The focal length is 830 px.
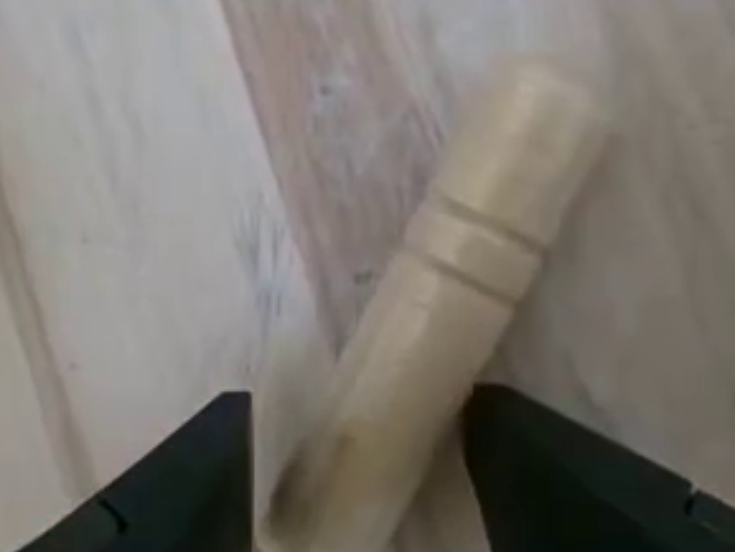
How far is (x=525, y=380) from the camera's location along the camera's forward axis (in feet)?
0.329

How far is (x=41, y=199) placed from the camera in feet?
0.361

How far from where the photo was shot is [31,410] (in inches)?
4.39

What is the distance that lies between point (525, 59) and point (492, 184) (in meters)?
0.015

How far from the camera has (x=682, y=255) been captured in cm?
9.6

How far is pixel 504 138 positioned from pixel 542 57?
10 mm

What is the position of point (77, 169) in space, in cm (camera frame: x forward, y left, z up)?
(10.9, 4.0, 1.5)

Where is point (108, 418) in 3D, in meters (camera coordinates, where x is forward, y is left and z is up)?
(0.109, 0.035, -0.019)

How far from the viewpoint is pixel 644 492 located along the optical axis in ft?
0.252

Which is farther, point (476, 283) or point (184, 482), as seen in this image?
point (476, 283)

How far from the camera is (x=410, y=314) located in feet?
0.334

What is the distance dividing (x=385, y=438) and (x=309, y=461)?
0.033 ft

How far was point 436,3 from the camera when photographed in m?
0.100

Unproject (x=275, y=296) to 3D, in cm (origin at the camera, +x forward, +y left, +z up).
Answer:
(10.5, 1.2, -0.3)

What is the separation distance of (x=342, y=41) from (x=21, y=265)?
0.176 ft

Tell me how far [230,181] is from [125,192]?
0.015 meters

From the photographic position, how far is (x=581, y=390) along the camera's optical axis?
3.89 inches

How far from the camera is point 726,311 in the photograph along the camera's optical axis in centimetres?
9.6

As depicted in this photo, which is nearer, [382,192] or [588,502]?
[588,502]

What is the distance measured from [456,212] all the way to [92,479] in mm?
61

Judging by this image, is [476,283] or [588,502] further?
[476,283]
